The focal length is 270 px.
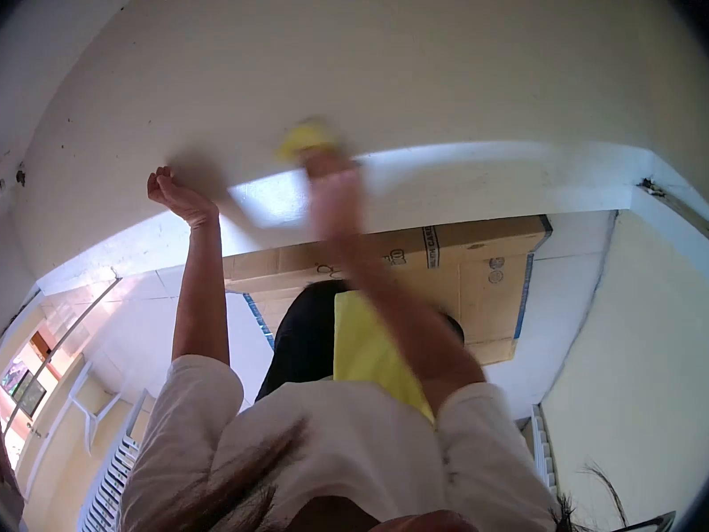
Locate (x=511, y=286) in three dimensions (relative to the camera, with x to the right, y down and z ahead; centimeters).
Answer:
(33.7, 4.3, 51.6)

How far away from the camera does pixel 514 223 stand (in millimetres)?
380

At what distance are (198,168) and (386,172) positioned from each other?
0.31m

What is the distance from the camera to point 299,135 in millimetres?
325

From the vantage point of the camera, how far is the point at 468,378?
0.898 feet

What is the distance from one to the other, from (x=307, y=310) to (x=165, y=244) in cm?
33.2

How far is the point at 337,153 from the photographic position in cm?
32.8

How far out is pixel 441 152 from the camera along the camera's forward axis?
0.33 m

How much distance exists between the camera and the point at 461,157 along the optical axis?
0.33 meters

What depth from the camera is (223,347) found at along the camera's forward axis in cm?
33.1

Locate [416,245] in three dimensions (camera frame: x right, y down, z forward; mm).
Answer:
(99, -34, 432)

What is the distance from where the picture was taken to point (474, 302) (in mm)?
553

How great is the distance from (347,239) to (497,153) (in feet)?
0.81

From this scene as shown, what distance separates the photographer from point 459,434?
0.20m

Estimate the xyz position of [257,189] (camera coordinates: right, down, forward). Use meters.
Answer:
(-0.145, -0.115, 0.381)
